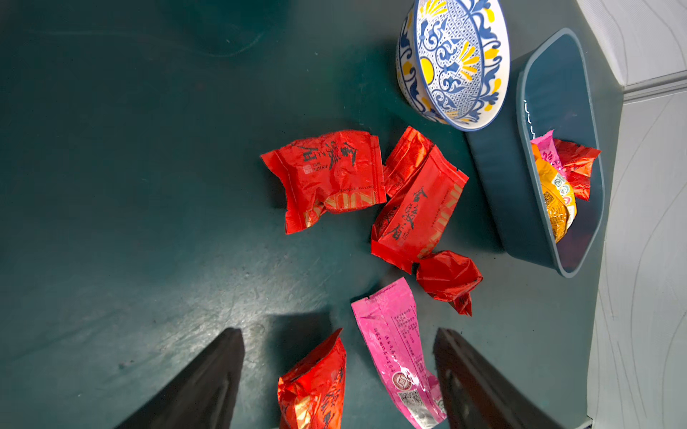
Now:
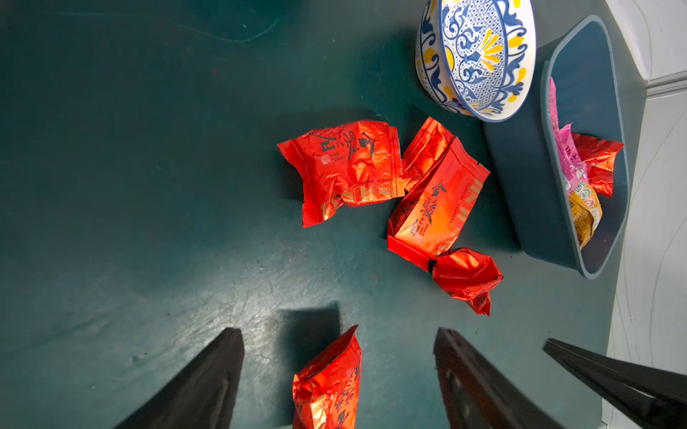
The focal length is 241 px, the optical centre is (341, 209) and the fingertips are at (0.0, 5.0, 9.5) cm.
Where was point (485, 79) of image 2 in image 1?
[463, 89]
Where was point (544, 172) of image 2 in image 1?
[522, 176]
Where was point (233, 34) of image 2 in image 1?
[217, 48]
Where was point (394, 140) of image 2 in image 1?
[375, 148]
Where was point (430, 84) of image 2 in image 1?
[410, 95]
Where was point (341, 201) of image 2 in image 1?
[324, 209]
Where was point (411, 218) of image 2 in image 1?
[394, 223]
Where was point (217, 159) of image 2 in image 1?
[201, 170]
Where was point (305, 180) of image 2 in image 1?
[288, 189]
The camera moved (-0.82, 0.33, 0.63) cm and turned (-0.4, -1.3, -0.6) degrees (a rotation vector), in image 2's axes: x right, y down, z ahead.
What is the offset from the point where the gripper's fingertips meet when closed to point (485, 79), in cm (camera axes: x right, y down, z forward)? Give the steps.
Same point in image 1: (463, 89)
Lens distortion: small
Without the rotation = (463, 89) rotated by (0.4, 1.3, 0.6) degrees = (472, 87)
Shift in x = 472 - 485 = -13 px
Pixels from centre = 472 - 341 = 131 px
Depth = (focal length * move right - pixels from centre * move ahead) / shift = (241 * (-0.82) - 131 * 0.63) / (-13) = (-197.62 - 82.53) / (-13) = -280.15 / (-13) = 21.5 cm
Right of the camera ~ 12.9 cm
Down from the camera ~ -10.9 cm
Offset = (right, down, depth) - fingertips = (12.9, -10.9, 21.5) - (0.0, 5.0, 9.5) = (12.9, -15.9, 12.0) cm
Would closing now pinch that exact spot? no
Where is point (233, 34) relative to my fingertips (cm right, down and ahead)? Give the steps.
Same point in image 1: (217, 48)
Lens distortion: small
Without the rotation = (217, 48) rotated by (0.4, 1.3, 0.6) degrees = (225, 46)
Shift in y = 46 - 34 = 12 px
Pixels from centre = 46 - 209 = -163 px
Depth = (focal length * move down - pixels from centre * move ahead) / shift = (241 * 0.33 - (-163) * 0.63) / 12 = (79.53 - (-102.69)) / 12 = 182.22 / 12 = 15.2 cm
Right of the camera ~ -6.8 cm
Down from the camera ~ -10.4 cm
Offset = (right, down, depth) - fingertips = (-6.8, -10.4, 15.2) - (0.0, 5.0, 9.5) = (-6.8, -15.4, 5.7) cm
Would closing now pinch that exact spot? no
